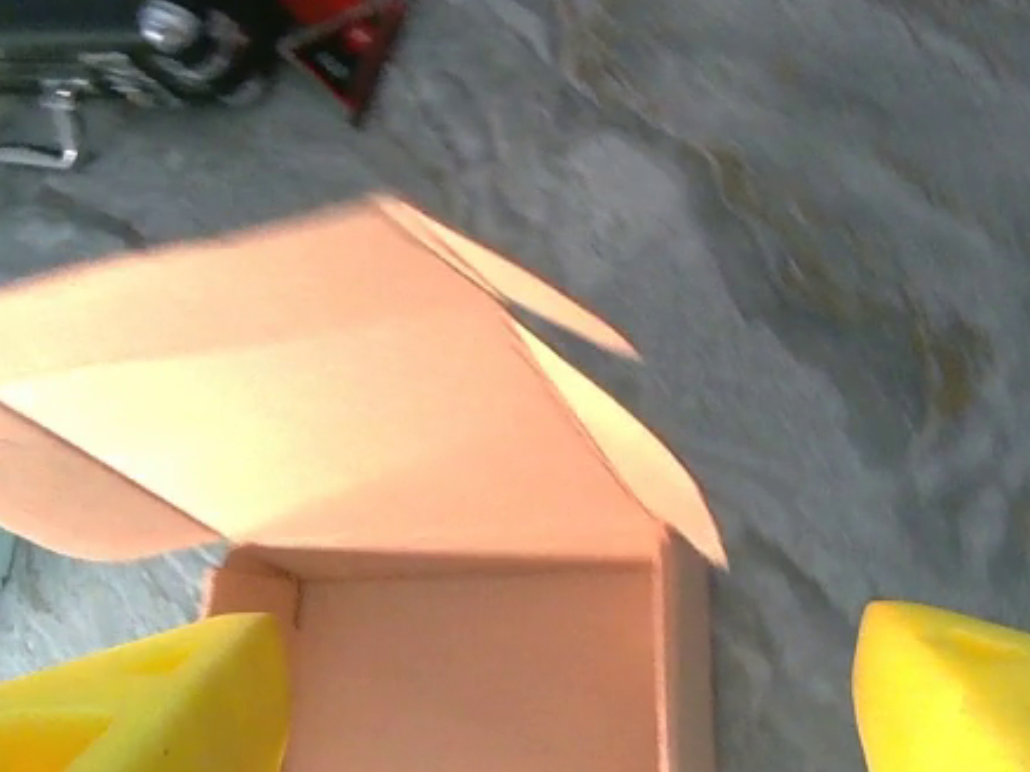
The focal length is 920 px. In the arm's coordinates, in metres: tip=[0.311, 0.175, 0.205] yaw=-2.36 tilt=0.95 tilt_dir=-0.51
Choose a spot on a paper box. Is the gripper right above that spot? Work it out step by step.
Paper box: at (472, 540)
Where the gripper would land: (820, 712)
Error right in the image: about -0.091 m
Error up in the image: about 0.049 m
Image right, in the arm's axes = (cos(yaw), sin(yaw)) = (cos(-2.36), sin(-2.36)) = (-0.710, -0.704)
Image up, in the arm's axes = (-sin(yaw), cos(yaw)) = (0.704, -0.710)
Move = error right * image right + error up * image up = -0.091 * (-0.710, -0.704) + 0.049 * (0.704, -0.710) = (0.099, 0.029) m
New position = tip + move = (0.311, 0.175) + (0.099, 0.029) = (0.410, 0.204) m
Length of the move = sqrt(0.099^2 + 0.029^2) = 0.103 m
Lined up (within 0.02 m)? 0.103 >= 0.02, so no
